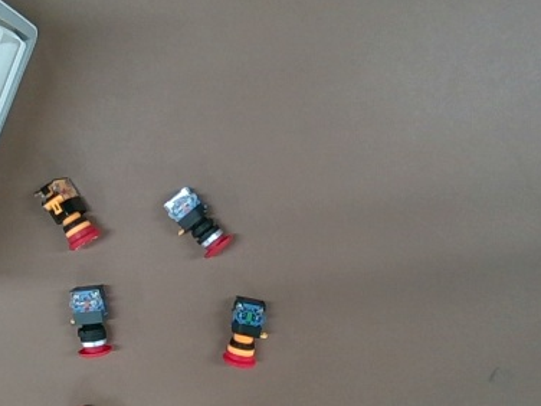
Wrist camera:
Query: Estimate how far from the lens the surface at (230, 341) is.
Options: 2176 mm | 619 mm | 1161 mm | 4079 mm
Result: 619 mm
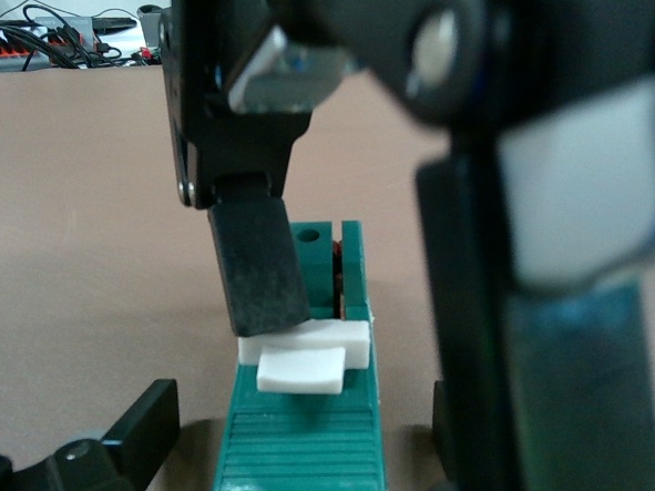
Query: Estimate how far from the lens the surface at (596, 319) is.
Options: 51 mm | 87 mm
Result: 51 mm
